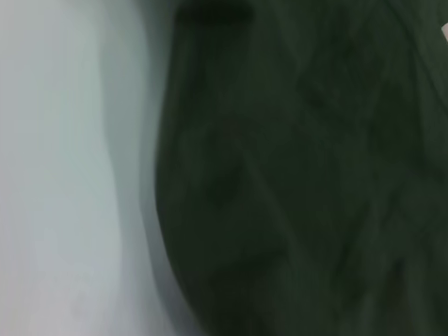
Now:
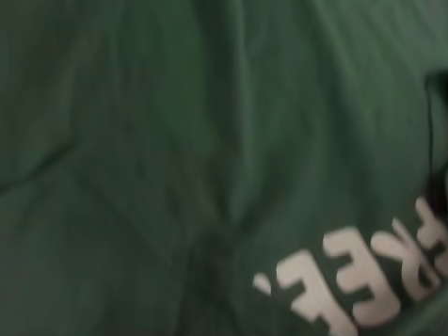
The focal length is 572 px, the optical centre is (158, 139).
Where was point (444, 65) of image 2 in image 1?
out of view
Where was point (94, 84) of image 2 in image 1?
out of view
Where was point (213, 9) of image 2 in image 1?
out of view
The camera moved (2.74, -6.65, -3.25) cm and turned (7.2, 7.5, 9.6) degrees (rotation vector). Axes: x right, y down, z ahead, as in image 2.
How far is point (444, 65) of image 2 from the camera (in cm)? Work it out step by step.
Match in image 1: out of view, so can't triangulate
Depth ~ 44.1 cm
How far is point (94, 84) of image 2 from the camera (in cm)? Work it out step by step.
Match in image 1: out of view, so can't triangulate
Depth ~ 29.9 cm
